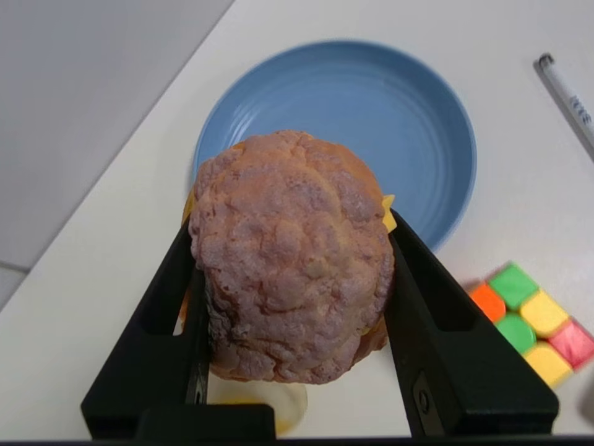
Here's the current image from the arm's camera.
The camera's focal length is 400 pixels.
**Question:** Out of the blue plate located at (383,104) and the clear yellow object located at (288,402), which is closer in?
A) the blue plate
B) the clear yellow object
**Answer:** B)

